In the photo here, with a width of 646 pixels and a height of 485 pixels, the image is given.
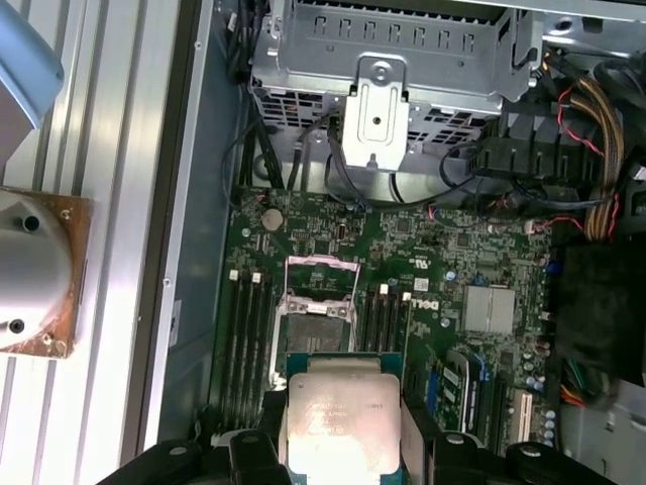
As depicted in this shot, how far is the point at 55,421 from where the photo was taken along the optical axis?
389mm

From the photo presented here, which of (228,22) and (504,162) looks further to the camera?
(504,162)

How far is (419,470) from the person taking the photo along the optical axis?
0.117 meters

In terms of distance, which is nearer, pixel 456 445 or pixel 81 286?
pixel 456 445

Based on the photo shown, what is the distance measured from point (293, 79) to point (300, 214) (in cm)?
12.3

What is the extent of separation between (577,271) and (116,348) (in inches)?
16.90

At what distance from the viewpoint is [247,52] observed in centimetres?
29.5

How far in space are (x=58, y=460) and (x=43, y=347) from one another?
11.3 cm

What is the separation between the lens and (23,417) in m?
0.389

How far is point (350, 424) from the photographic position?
150 mm

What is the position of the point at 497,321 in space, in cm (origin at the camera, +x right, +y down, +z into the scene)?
(16.2, 6.9, 36.6)

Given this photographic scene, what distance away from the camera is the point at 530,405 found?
0.358m

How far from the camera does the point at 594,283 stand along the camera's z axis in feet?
1.021

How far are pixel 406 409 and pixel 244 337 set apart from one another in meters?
0.251

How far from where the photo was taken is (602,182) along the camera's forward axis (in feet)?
0.974

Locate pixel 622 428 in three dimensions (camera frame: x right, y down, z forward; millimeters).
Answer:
(231, 140, 304)

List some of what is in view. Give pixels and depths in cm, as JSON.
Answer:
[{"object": "green motherboard", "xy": [444, 253], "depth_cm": 37.8}, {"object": "cpu", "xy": [341, 414], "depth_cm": 15.0}]

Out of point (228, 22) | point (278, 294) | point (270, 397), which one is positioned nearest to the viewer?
point (270, 397)
